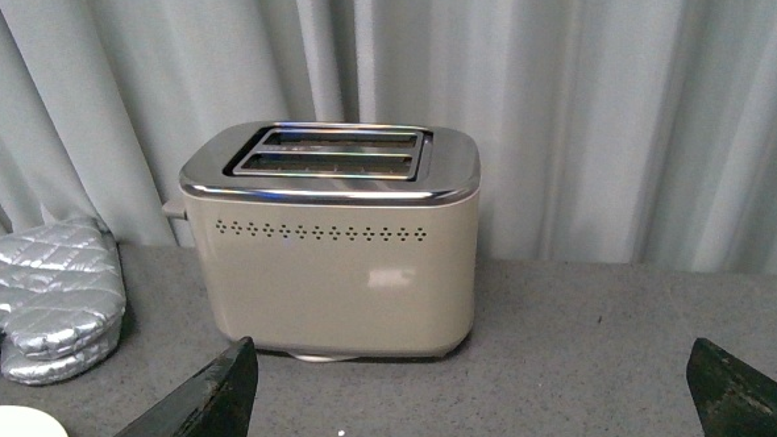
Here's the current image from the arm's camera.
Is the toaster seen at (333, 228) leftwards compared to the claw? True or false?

true

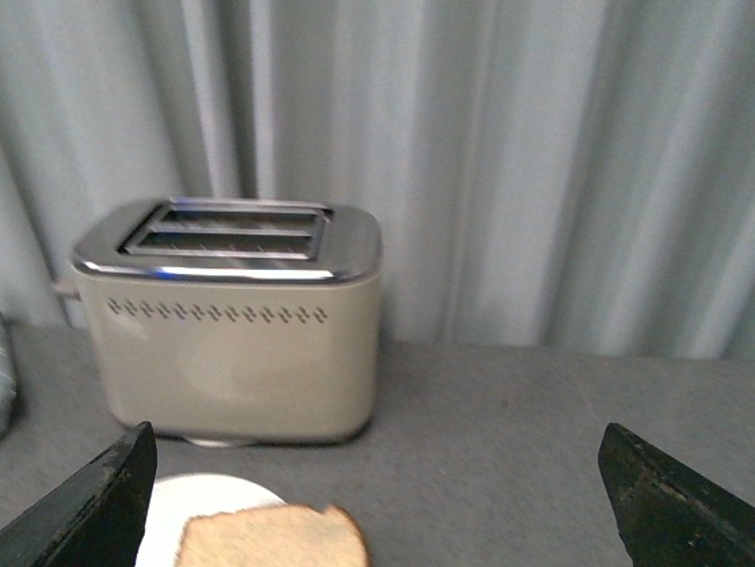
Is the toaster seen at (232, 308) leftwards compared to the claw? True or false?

true

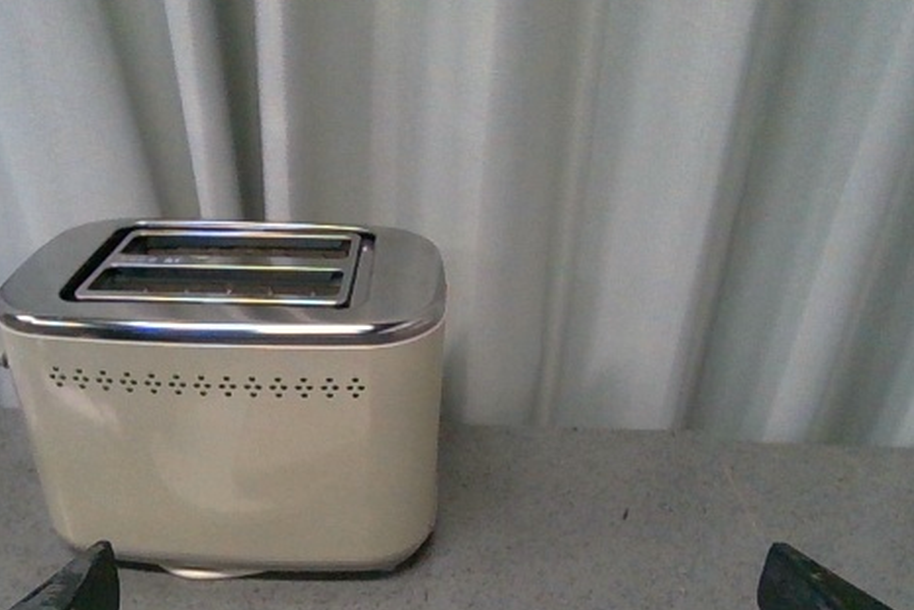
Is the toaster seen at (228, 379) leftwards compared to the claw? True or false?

true

